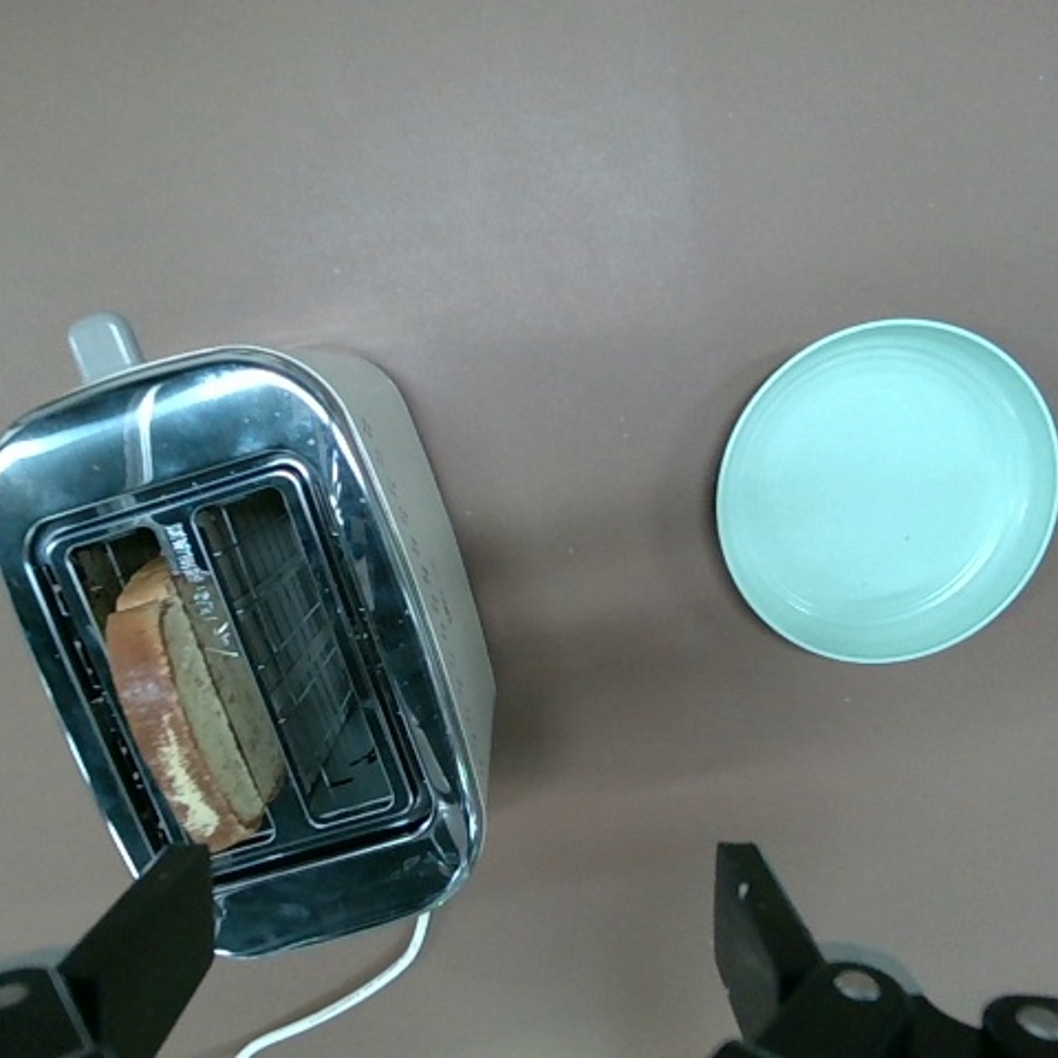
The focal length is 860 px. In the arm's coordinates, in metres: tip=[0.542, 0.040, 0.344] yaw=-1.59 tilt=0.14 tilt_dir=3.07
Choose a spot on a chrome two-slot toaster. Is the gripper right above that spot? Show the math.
Chrome two-slot toaster: at (265, 472)
Where the gripper would land: (507, 506)
Error right in the image ≈ -0.084 m
Error up in the image ≈ 0.050 m
Image right, in the arm's axes = (cos(yaw), sin(yaw)) = (cos(-1.59), sin(-1.59)) = (-0.019, -1.000)
Image up, in the arm's axes = (-sin(yaw), cos(yaw)) = (1.000, -0.019)
Move = error right * image right + error up * image up = -0.084 * (-0.019, -1.000) + 0.050 * (1.000, -0.019) = (0.052, 0.083) m
Goal = tip + move = (0.542, 0.040) + (0.052, 0.083) = (0.594, 0.123) m
Distance to move = sqrt(0.052^2 + 0.083^2) = 0.098 m
Lined up (within 0.02 m)? 0.098 >= 0.02, so no
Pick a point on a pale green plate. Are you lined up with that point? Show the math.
Pale green plate: at (889, 505)
Where the gripper would land: (507, 506)
Error right in the image ≈ 0.228 m
Error up in the image ≈ -0.005 m
Image right, in the arm's axes = (cos(yaw), sin(yaw)) = (cos(-1.59), sin(-1.59)) = (-0.019, -1.000)
Image up, in the arm's axes = (-sin(yaw), cos(yaw)) = (1.000, -0.019)
Move = error right * image right + error up * image up = 0.228 * (-0.019, -1.000) + (-0.005) * (1.000, -0.019) = (-0.009, -0.228) m
Goal = tip + move = (0.542, 0.040) + (-0.009, -0.228) = (0.533, -0.188) m
Distance to move = sqrt((-0.009)^2 + (-0.228)^2) = 0.228 m
Lined up (within 0.02 m)? 0.228 >= 0.02, so no
